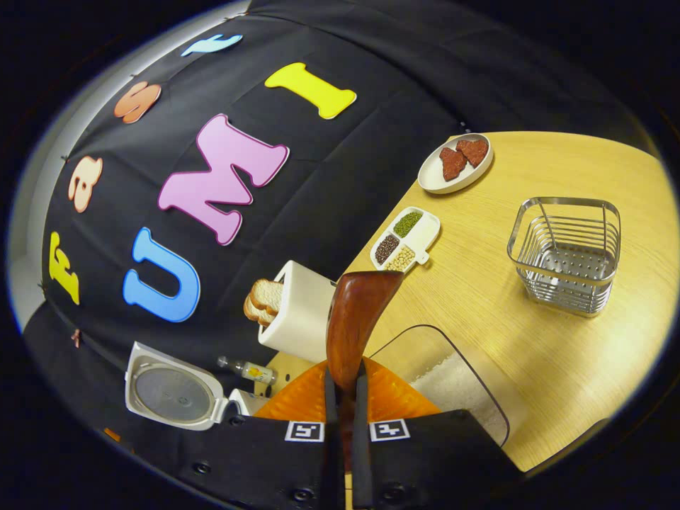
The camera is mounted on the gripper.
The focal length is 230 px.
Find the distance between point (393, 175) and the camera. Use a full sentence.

Point (393, 175) sits 68.1 centimeters from the camera.

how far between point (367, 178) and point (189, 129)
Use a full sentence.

Measured point to point, point (367, 178) and point (189, 129) are 60.7 centimeters apart.

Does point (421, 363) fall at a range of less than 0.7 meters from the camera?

yes

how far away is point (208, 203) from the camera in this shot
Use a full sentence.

Point (208, 203) is at a depth of 57.4 centimeters.

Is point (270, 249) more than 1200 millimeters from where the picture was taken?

no

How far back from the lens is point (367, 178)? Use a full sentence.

From where the picture was taken, point (367, 178) is about 66.5 centimeters away.

